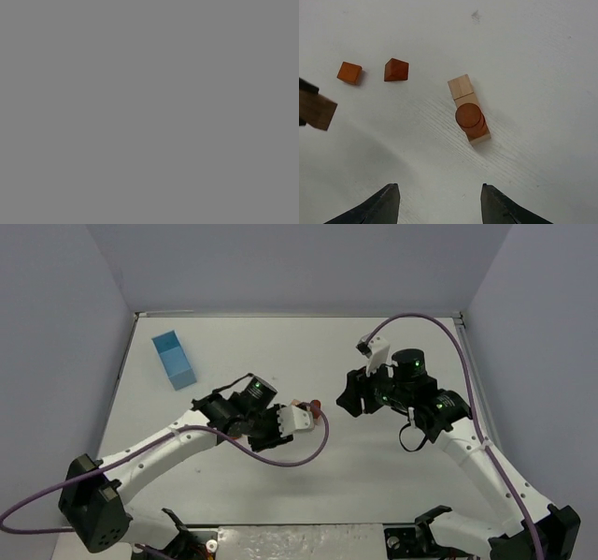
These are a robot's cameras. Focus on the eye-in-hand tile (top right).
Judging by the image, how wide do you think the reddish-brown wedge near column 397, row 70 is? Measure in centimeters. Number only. 3.6
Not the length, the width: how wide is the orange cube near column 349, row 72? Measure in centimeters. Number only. 3.7
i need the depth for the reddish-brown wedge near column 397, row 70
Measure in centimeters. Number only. 41.1
